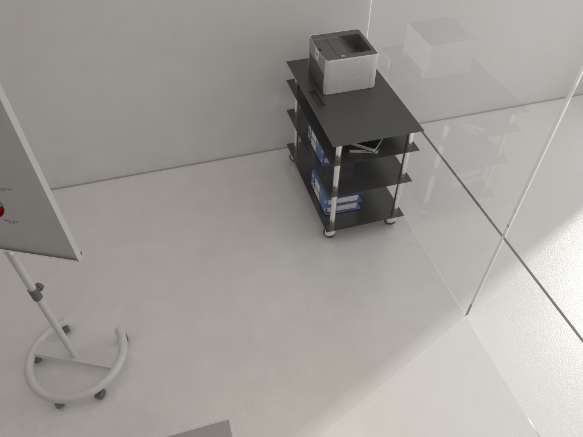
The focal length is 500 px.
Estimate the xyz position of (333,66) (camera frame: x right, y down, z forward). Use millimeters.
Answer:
(259, -925, 3079)

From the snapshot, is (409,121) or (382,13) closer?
(409,121)

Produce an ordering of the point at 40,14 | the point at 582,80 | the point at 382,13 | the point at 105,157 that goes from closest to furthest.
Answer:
the point at 582,80, the point at 40,14, the point at 382,13, the point at 105,157

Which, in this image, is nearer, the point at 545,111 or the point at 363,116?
the point at 545,111

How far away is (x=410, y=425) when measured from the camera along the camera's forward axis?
263 centimetres

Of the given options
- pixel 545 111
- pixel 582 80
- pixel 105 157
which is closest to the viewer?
pixel 582 80

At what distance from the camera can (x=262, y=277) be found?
3283mm

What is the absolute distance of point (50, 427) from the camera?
2615 mm

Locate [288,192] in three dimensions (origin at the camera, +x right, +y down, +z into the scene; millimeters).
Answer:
(-19, -201, 3835)

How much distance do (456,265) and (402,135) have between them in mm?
865

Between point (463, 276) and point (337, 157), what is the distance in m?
1.03

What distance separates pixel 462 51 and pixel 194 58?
176cm

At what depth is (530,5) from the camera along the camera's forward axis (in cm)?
204

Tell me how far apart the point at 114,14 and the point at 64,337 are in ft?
6.29

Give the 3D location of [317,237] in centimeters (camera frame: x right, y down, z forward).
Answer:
(18, 13, 352)

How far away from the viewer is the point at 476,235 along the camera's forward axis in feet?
9.13

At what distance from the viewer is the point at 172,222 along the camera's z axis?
361 centimetres

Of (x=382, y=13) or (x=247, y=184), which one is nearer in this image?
(x=382, y=13)

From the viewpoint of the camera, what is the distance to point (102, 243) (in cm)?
347

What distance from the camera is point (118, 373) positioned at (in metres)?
2.82

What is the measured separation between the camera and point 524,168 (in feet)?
7.49

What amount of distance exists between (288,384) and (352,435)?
0.43 m

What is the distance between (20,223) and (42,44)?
5.39ft
